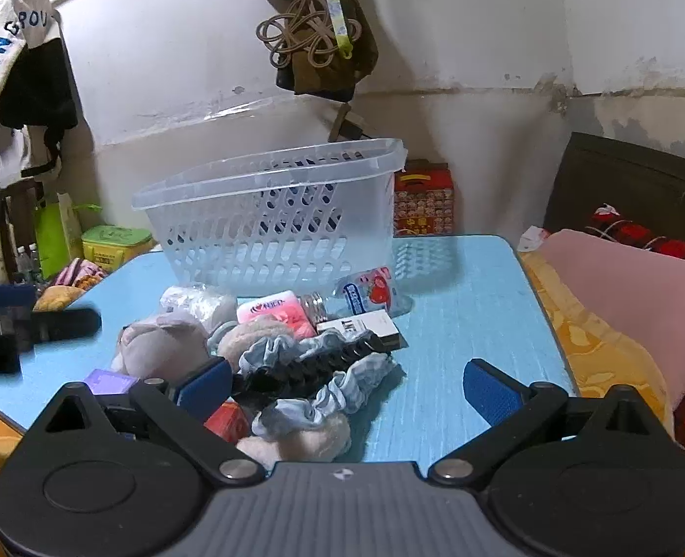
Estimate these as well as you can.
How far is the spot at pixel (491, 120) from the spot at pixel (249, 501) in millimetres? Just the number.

1284

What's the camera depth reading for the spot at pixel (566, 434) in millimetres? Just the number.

75

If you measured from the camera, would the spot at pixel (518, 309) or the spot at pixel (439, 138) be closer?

spot at pixel (518, 309)

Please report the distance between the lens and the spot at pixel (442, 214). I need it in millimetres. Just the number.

1176

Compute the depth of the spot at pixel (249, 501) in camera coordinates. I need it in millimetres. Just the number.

48

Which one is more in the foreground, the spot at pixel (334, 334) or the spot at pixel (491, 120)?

spot at pixel (334, 334)

